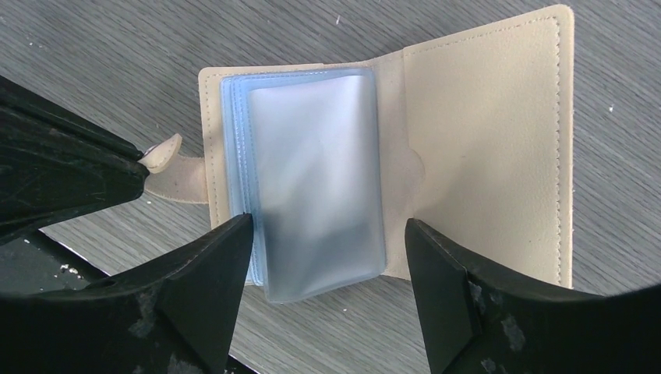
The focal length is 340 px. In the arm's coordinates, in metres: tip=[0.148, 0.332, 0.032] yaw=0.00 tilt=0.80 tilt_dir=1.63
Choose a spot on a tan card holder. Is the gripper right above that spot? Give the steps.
Tan card holder: pixel (475, 86)
Spot straight below the gripper: (325, 226)
Offset right in the picture ≈ 0.056 m
Offset up in the picture ≈ 0.056 m
Picture right, in the arm's axes = (cos(yaw), sin(yaw)) = (cos(0.00), sin(0.00)) = (1.000, 0.000)
Picture up, in the arm's axes = (-sin(yaw), cos(yaw)) = (0.000, 1.000)
Move = offset right · picture right + offset up · picture up = 0.056 · (1.000, 0.000) + 0.056 · (0.000, 1.000) = (0.056, 0.056) m
Goal = tip + move = (0.148, 0.332) + (0.056, 0.056) = (0.204, 0.388) m
Distance to move = √(0.056² + 0.056²) = 0.079 m
Lined up (within 0.02 m)? 0.079 ≥ 0.02, so no
